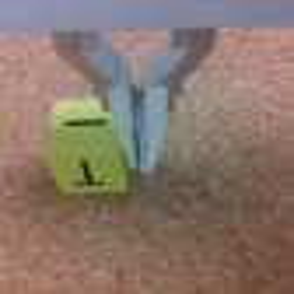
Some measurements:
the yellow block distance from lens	0.178 m
